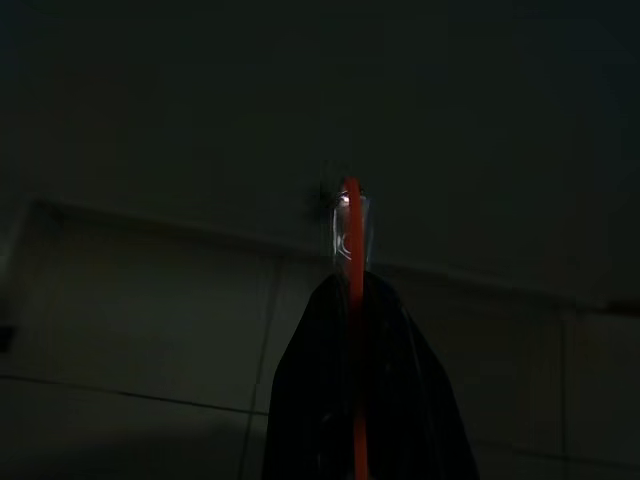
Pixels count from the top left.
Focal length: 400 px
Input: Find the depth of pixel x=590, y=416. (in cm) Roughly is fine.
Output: 92 centimetres
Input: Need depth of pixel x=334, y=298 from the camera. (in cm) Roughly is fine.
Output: 9 centimetres
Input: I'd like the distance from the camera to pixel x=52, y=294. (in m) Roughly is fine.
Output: 0.85 metres
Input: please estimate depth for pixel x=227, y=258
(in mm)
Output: 873 millimetres
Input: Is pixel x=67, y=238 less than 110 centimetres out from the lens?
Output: yes
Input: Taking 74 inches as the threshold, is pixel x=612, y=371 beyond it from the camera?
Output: no
